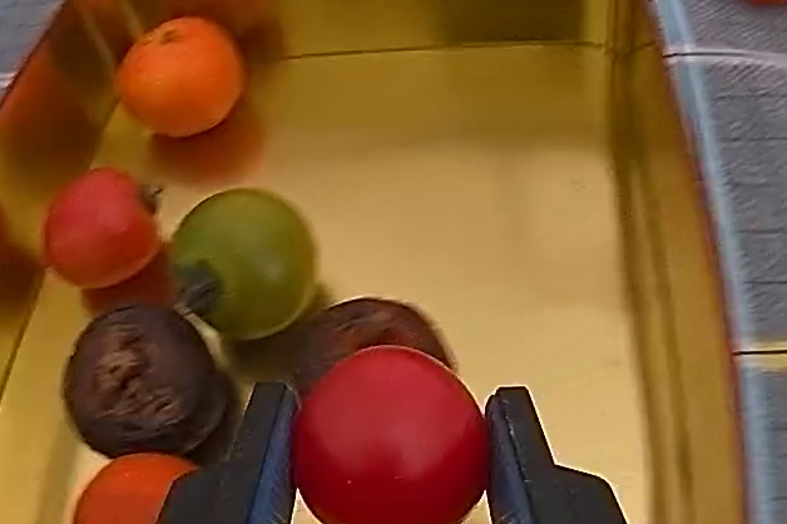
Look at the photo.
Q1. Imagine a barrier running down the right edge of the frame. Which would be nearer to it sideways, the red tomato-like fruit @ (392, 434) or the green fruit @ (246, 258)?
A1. the red tomato-like fruit

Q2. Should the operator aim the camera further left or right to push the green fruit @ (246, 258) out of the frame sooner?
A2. right

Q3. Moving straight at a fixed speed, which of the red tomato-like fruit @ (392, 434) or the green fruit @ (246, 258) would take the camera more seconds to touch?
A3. the green fruit

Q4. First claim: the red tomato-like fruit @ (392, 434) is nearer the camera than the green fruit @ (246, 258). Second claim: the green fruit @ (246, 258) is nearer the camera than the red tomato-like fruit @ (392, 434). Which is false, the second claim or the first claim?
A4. the second claim

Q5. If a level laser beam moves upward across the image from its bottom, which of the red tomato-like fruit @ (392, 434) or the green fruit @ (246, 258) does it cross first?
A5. the red tomato-like fruit

